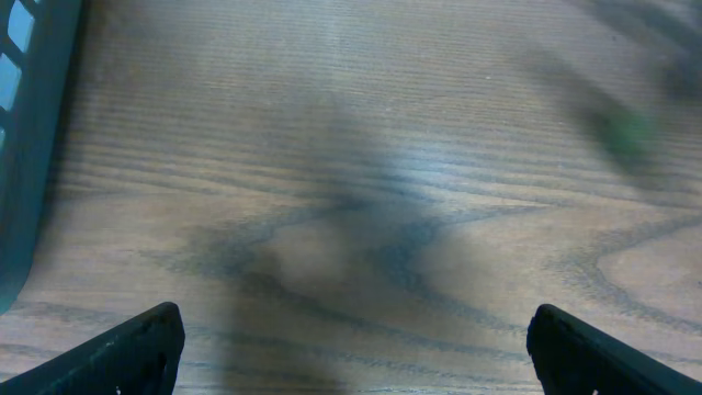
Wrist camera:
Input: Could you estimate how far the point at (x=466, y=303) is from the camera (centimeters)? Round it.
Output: 19 cm
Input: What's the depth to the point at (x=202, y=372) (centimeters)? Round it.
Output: 17 cm
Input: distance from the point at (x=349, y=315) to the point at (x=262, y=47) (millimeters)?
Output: 191 mm
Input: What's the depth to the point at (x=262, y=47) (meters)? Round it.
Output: 0.25 m
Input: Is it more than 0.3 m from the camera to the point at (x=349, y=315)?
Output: no
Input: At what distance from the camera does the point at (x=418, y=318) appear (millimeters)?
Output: 189 mm
